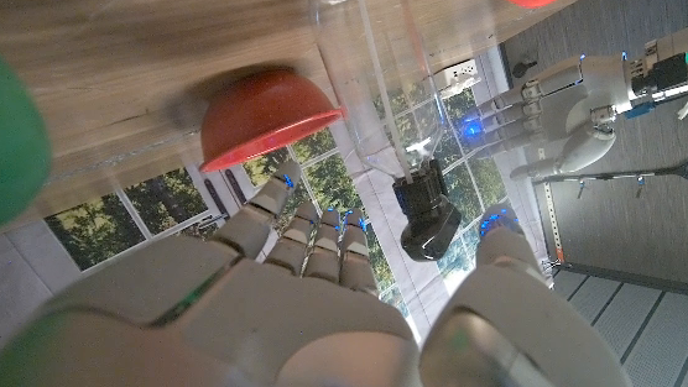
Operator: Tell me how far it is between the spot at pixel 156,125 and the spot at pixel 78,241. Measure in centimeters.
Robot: 41cm.
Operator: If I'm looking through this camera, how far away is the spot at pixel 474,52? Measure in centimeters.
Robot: 75cm.
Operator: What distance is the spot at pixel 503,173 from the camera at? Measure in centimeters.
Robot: 96cm.
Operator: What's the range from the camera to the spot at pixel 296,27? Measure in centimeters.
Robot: 21cm.
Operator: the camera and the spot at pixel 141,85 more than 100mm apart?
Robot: Yes.
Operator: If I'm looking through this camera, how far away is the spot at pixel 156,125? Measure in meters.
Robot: 0.30m.
